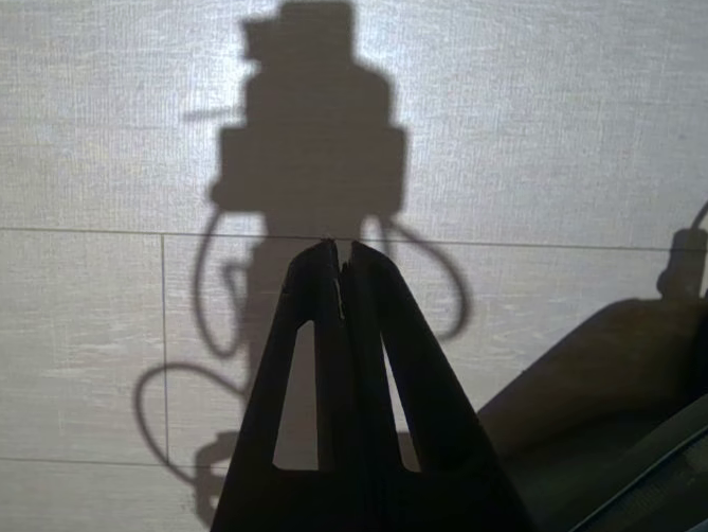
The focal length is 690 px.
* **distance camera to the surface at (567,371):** 22.0 in
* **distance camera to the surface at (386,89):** 19.4 in
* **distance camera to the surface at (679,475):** 14.0 in
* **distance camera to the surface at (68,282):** 20.0 in
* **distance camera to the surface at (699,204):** 21.0 in
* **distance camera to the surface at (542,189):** 20.5 in
